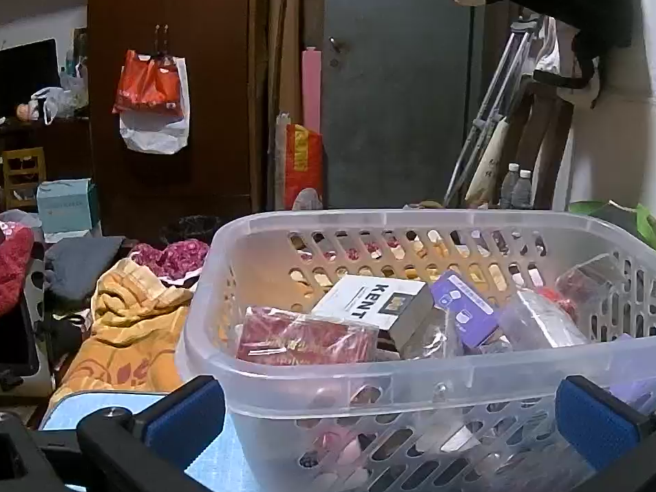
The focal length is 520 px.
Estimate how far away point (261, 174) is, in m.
2.317
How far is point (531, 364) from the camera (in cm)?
19.5
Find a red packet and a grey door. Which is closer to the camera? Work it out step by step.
Red packet: at (307, 344), depth: about 22.1 cm
Grey door: at (396, 51), depth: about 235.5 cm
Comparison: 22.1 < 235.5
Closer to the camera: red packet
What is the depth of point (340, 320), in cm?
23.0
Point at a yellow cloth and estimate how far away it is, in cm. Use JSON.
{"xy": [135, 326], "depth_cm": 91.9}
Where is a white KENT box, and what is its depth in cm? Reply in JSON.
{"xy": [372, 302], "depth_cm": 25.2}
